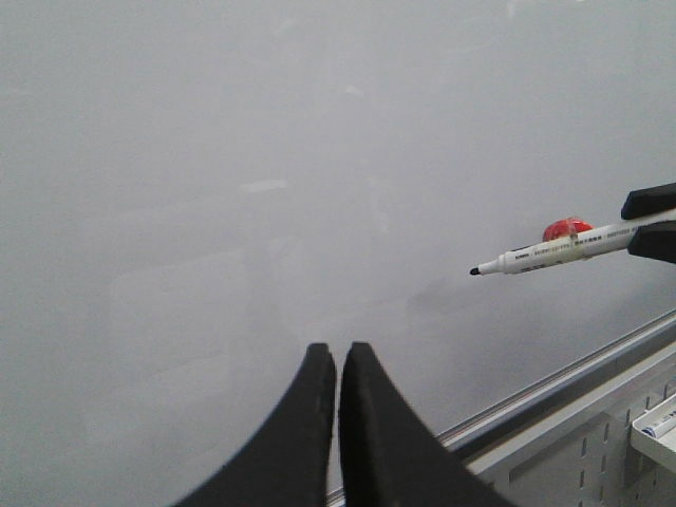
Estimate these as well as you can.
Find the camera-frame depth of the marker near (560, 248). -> 11.7 inches
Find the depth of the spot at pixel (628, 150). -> 19.0 inches
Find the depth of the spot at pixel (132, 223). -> 10.6 inches
